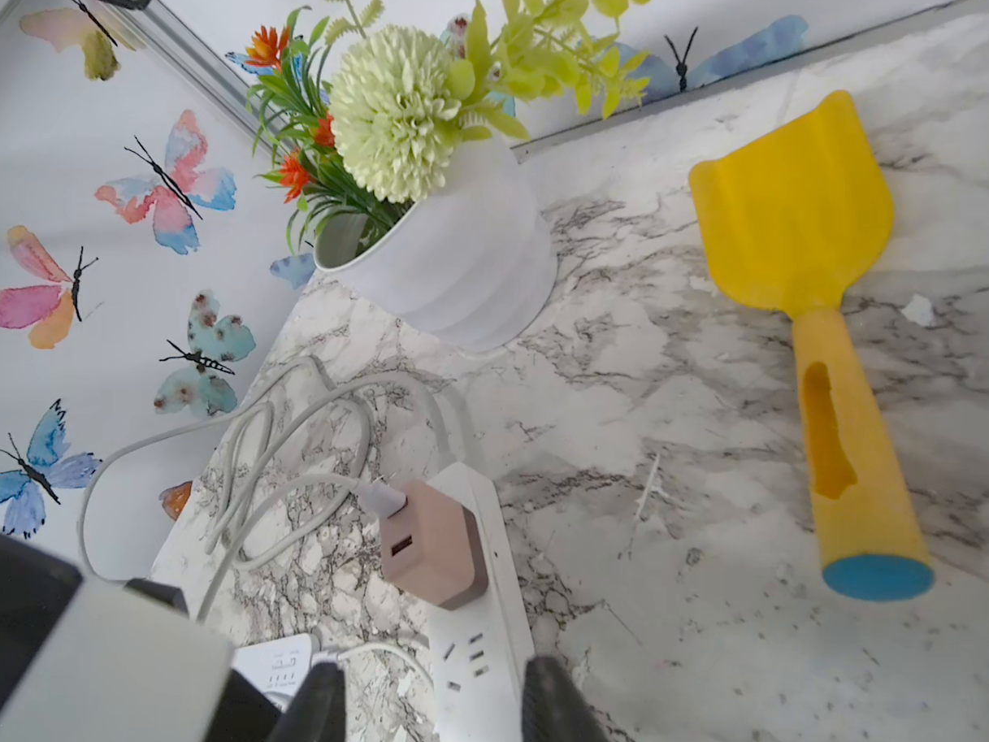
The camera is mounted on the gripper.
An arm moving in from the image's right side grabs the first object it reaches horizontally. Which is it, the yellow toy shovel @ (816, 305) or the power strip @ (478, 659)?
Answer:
The yellow toy shovel.
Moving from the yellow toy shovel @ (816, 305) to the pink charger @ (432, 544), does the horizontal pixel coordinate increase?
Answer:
No.
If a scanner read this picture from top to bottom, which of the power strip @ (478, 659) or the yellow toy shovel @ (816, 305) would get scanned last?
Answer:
The power strip.
